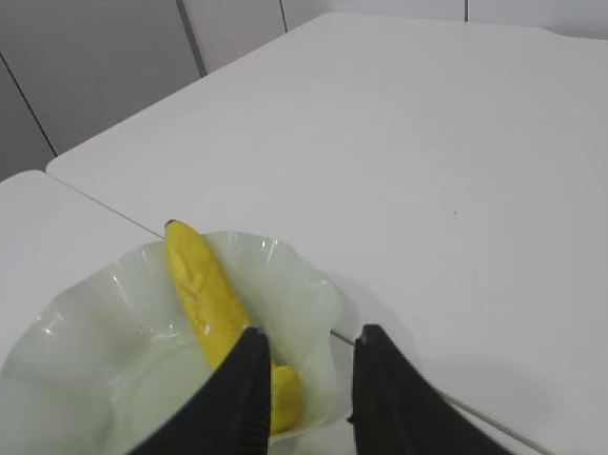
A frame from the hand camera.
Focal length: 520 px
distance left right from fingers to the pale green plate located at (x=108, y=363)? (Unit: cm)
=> 14.4 cm left
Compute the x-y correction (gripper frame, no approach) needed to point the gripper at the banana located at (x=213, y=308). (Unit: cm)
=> 6.3 cm left / 12.4 cm down
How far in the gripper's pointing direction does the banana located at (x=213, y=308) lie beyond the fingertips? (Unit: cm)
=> approx. 20.9 cm
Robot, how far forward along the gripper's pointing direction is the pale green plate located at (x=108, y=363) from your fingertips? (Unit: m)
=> approx. 0.213 m
